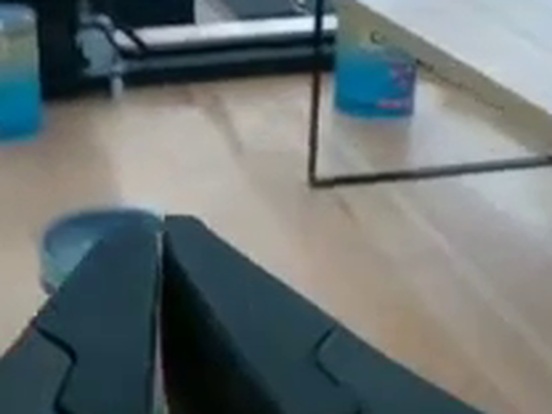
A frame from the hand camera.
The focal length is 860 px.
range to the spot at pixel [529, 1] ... 0.51 meters
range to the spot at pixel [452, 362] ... 0.46 meters
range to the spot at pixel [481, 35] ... 0.45 meters
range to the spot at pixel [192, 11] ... 2.59 meters
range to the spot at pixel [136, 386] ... 0.06 meters
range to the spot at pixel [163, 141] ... 0.69 meters
